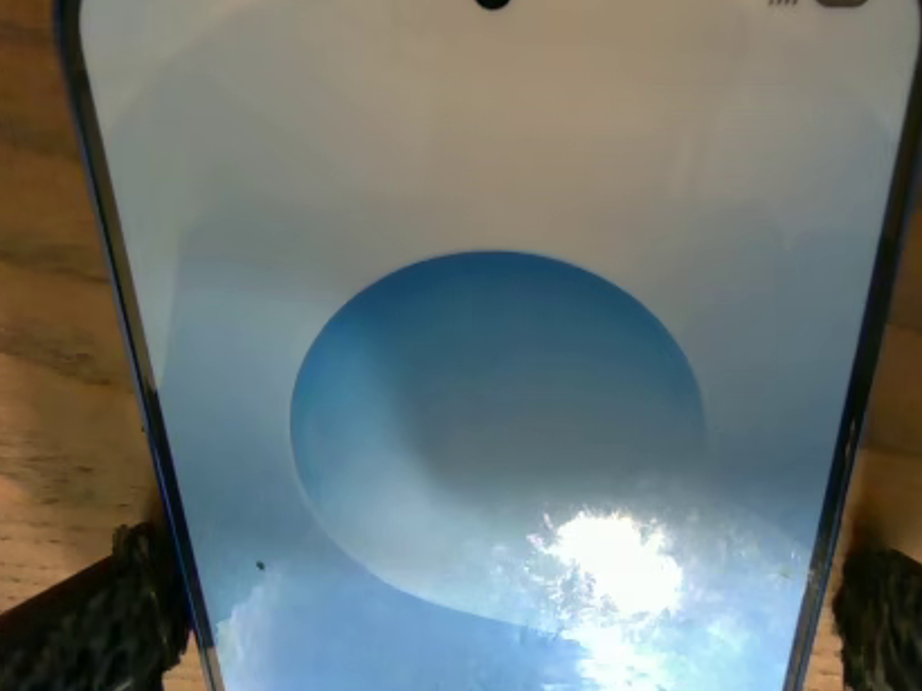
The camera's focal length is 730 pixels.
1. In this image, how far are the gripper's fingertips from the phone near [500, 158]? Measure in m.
0.058 metres
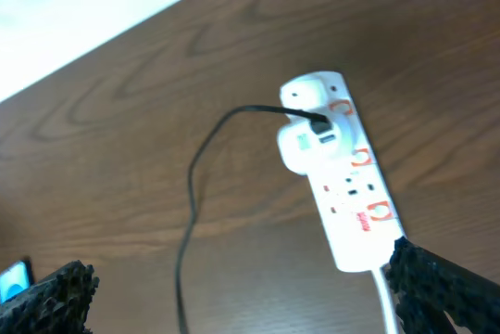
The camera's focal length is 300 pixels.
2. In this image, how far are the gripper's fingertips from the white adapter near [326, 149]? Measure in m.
0.214 metres
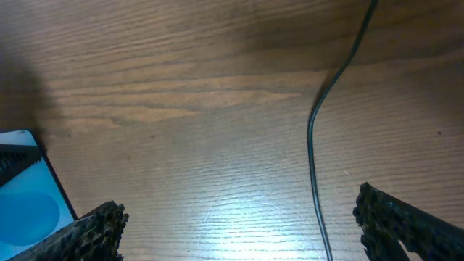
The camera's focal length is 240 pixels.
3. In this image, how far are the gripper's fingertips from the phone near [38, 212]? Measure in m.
0.271 metres
